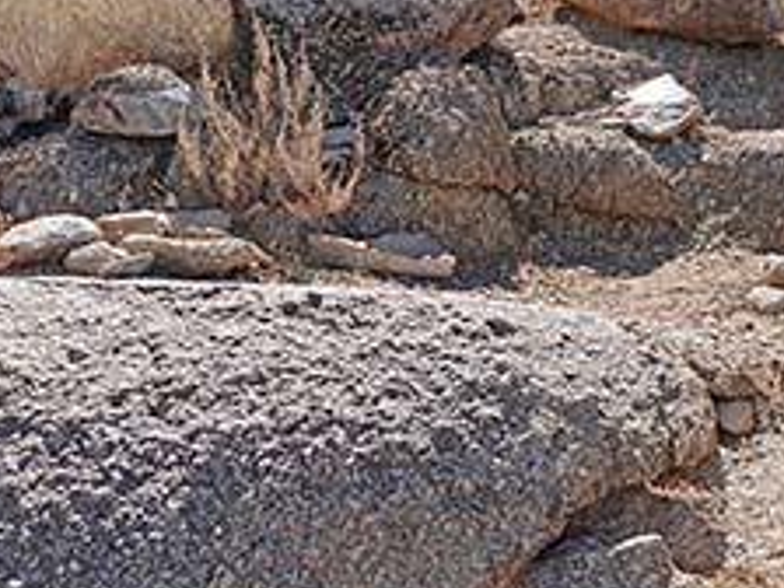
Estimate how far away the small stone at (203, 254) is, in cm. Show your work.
Opposite edges: (128, 250), (263, 252)
True span: about 36.4 cm
Span in the image = sqrt((263 - 128)^2 + (252 - 250)^2) = 135 px
Focal length: about 1360 px
Depth = focal length * true span / span in the image = 1360 * 36.4 / 135 = 366.7 cm
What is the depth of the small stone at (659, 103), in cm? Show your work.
Opposite edges: (624, 128), (691, 90)
True span: about 27.4 cm
Span in the image = sqrt((691 - 624)^2 + (128 - 90)^2) = 77 px
Depth = focal length * true span / span in the image = 1360 * 27.4 / 77 = 483.9 cm
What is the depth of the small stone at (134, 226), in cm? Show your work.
Opposite edges: (100, 228), (170, 219)
True span: about 19.9 cm
Span in the image = sqrt((170 - 100)^2 + (228 - 219)^2) = 71 px
Depth = focal length * true span / span in the image = 1360 * 19.9 / 71 = 381.2 cm
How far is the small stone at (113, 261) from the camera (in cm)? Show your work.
Opposite edges: (66, 255), (153, 264)
True span: about 23.0 cm
Span in the image = sqrt((153 - 66)^2 + (264 - 255)^2) = 87 px
Depth = focal length * true span / span in the image = 1360 * 23.0 / 87 = 359.5 cm
